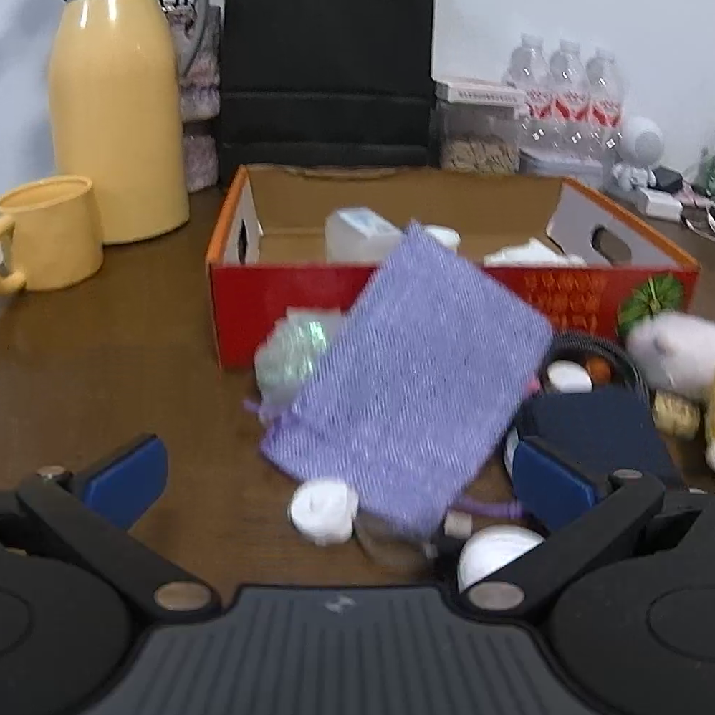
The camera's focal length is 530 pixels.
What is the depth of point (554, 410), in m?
0.236
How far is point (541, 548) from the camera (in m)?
0.071
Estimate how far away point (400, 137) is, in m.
0.624
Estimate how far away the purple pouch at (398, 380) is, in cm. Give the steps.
Actual span ≈ 9.8 cm
Edges: (334, 335), (494, 449)
Apparent span = √((494 - 334)² + (449 - 335)²) = 196 px
Depth = focal length · actual span / apparent span = 530 · 9.8 / 196 = 26.5 cm
